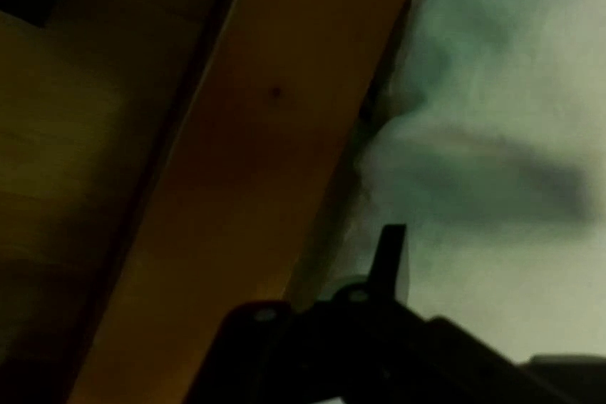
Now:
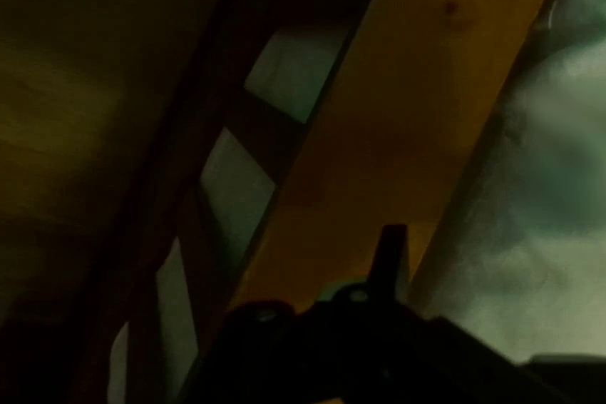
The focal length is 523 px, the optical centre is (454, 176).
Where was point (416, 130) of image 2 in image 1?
[255, 199]
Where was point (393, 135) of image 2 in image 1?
[231, 205]
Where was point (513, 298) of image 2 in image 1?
hidden
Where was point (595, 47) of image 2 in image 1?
[414, 117]
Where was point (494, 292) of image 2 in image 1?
hidden
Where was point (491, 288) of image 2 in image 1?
hidden
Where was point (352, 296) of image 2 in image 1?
on the gripper
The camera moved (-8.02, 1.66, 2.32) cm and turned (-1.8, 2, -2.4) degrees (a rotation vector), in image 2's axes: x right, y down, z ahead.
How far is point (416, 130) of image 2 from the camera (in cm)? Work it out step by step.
In image 1: (255, 199)
Lens distortion: small
With the camera's turn undone = (255, 199) rotated by (1.8, -2, 2.4) degrees = (233, 174)
Shift in x = 233 - 416 = -183 px
Pixels from centre = 233 - 454 = -221 px
Depth = (focal length * move right - pixels from centre * move ahead) / shift = (523 * (-8.02) - (-221) * 2.32) / (-183) = (-4194.46 - (-512.72)) / (-183) = -3681.74 / (-183) = 20.1 cm
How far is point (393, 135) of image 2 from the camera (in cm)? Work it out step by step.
In image 1: (231, 205)
Lens distortion: small
With the camera's turn undone = (231, 205) rotated by (1.8, -2, 2.4) degrees = (209, 179)
Shift in x = 209 - 393 = -184 px
Pixels from centre = 209 - 454 = -245 px
Depth = (focal length * move right - pixels from centre * move ahead) / shift = (523 * (-8.02) - (-245) * 2.32) / (-184) = (-4194.46 - (-568.4)) / (-184) = -3626.06 / (-184) = 19.7 cm
